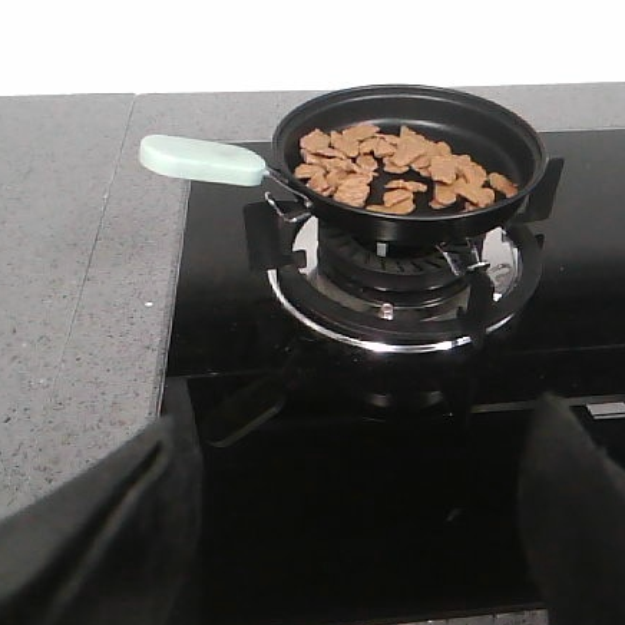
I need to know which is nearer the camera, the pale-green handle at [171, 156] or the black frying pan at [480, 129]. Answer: The pale-green handle
